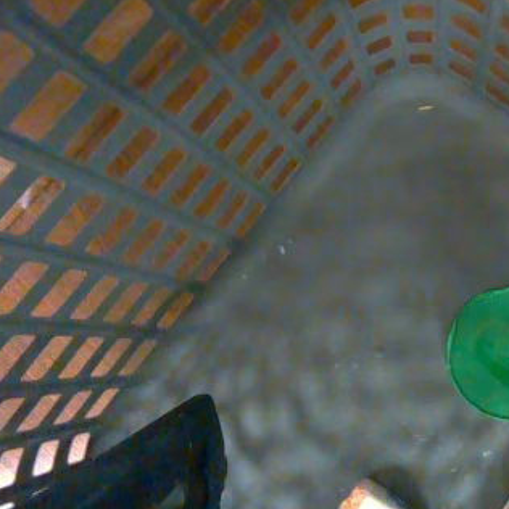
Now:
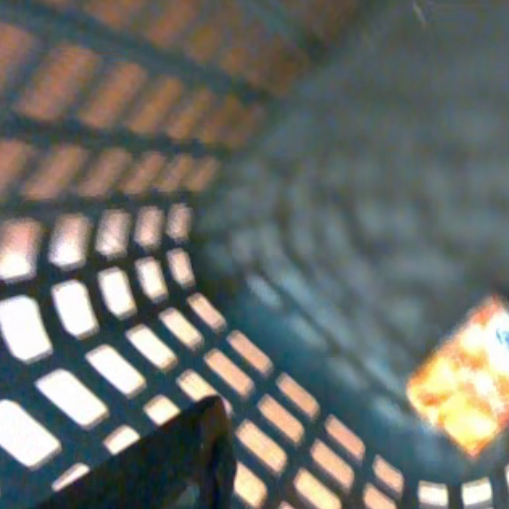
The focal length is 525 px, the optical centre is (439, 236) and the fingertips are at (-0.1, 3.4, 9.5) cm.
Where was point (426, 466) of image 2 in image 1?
out of view
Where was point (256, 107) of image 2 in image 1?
[146, 339]
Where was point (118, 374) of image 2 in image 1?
out of view
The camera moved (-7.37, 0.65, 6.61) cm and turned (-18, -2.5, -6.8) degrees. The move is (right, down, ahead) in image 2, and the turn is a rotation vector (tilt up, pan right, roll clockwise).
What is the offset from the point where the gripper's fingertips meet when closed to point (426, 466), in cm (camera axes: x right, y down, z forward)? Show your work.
Match in image 1: out of view, so can't triangulate
Depth ≈ 30.9 cm
Right of the camera = (x - centre x) · depth / focal length = (426 - 439) · 30.9 / 525 = -0.8 cm
Down from the camera = (y - centre y) · depth / focal length = (466 - 236) · 30.9 / 525 = 13.5 cm
From the fingertips = (right, down, depth) - fingertips = (-0.8, 13.5, 30.9) - (-0.1, 3.4, 9.5) = (-0.7, 10.1, 21.4) cm
Would closing now pinch that exact spot? no
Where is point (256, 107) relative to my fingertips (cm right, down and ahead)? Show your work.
Match in image 1: (146, 339)
Lens distortion: small
With the camera's turn undone = (146, 339) rotated by (18, 2.5, 6.8) degrees = (176, 139)
Disparity in x = 176 - 256 = -80 px
Pixels from centre = 176 - 439 = -263 px
Depth = (focal length · move right - pixels from centre · move ahead) / disparity = (525 · (-7.37) - (-263) · 6.61) / (-80) = (-3869.25 - (-1738.43)) / (-80) = -2130.82 / (-80) = 26.6 cm
Right of the camera = (x - centre x) · depth / focal length = (256 - 439) · 26.6 / 525 = -9.3 cm
Down from the camera = (y - centre y) · depth / focal length = (107 - 236) · 26.6 / 525 = -6.5 cm
From the fingertips = (right, down, depth) - fingertips = (-9.3, -6.5, 26.6) - (-0.1, 3.4, 9.5) = (-9.2, -9.9, 17.1) cm
Would closing now pinch that exact spot? no
